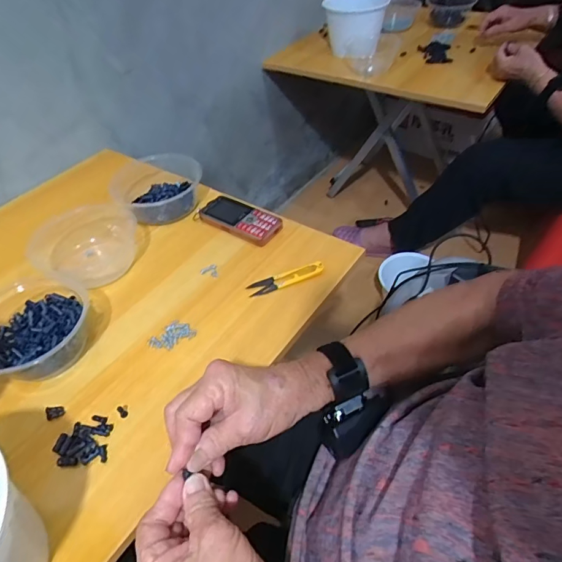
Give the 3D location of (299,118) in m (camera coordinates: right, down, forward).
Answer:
(0.062, -0.560, 1.424)

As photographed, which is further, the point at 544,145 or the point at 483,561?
the point at 544,145

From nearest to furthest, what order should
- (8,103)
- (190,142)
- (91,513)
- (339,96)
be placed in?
(91,513), (8,103), (190,142), (339,96)

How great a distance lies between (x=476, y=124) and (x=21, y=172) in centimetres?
142.9

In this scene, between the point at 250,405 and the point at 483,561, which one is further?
the point at 250,405

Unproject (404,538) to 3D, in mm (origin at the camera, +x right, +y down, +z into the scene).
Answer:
(82, 172, 274)

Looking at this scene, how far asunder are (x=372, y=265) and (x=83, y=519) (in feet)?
3.278

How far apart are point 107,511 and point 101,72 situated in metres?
0.778

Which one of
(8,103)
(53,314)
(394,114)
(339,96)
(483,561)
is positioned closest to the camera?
(483,561)

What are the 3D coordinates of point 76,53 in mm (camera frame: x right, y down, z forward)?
(-372, -416, 753)

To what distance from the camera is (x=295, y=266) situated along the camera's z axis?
563mm

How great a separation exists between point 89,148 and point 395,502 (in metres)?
0.848

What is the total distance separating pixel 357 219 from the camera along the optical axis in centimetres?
145.2

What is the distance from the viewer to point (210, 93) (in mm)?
1055

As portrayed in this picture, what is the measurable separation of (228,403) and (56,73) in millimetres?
714

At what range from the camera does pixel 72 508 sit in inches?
15.00

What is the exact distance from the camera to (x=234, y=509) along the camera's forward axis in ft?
1.778

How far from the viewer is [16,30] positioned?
26.33 inches

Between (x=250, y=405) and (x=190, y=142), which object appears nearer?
(x=250, y=405)

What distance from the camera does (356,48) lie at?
3.516ft

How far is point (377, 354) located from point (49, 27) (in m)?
0.763

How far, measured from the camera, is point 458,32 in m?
1.109

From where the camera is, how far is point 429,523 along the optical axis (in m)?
0.259
